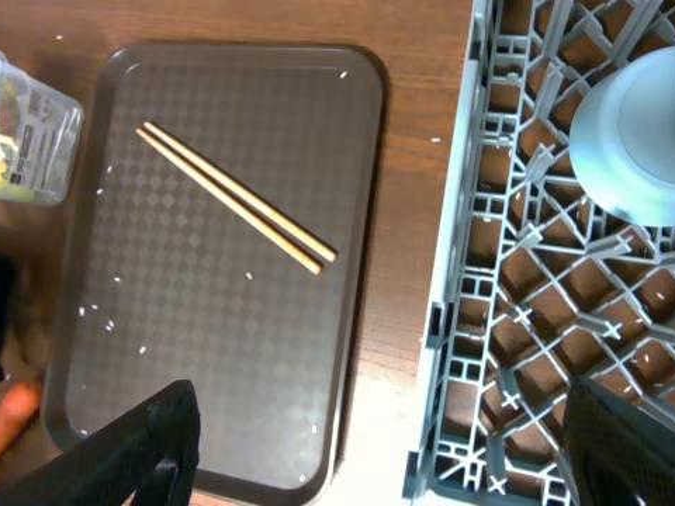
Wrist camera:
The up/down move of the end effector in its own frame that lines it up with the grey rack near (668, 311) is 11.4 centimetres down.
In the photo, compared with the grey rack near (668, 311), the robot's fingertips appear lower.
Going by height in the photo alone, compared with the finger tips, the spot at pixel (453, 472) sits lower.
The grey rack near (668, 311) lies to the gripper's right.
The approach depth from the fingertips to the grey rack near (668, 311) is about 22.3 centimetres.
